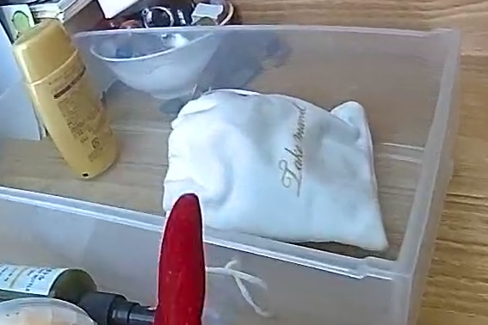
Which half of the frame is the better place to drop a tool that must not touch the gold bottle at x=70, y=101, right or left? right
Which side of centre would the gold bottle at x=70, y=101 appear on in a copy of this photo wrongly mirrored left-to-right twice, right or left? left
